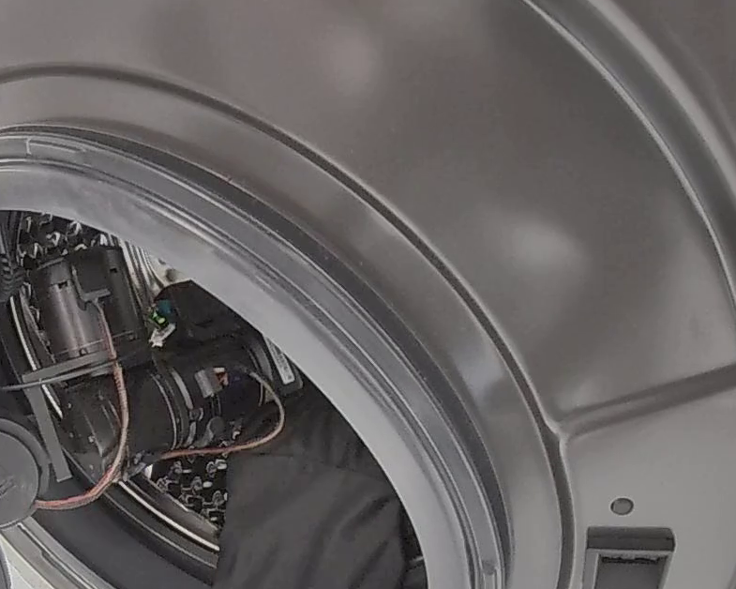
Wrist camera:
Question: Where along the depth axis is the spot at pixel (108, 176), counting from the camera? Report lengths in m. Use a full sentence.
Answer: The spot at pixel (108, 176) appears at a camera distance of 0.107 meters.

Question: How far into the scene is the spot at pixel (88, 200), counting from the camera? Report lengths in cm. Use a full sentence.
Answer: The depth of the spot at pixel (88, 200) is 11.0 centimeters.

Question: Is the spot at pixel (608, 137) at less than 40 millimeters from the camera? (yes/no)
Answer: No.

